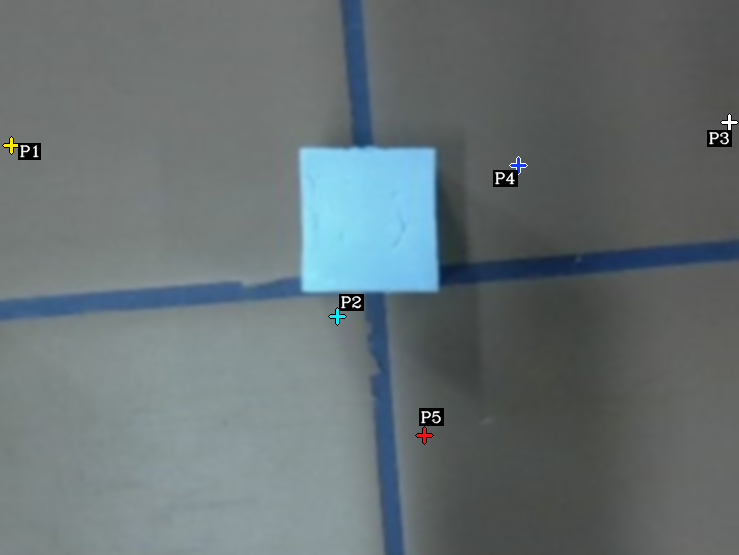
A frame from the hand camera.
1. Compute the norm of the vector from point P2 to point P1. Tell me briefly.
I get 17.6 cm.
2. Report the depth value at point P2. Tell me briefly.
Roughly 47.6 cm.
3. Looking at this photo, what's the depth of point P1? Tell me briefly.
It's roughly 47.8 cm from the lens.
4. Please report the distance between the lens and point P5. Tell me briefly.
I'd say 47.7 cm.
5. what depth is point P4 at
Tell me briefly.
Depth: 47.2 cm.
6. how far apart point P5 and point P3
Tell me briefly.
21.3 cm or so.
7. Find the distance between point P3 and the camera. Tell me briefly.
Roughly 46.9 cm from the viewpoint.
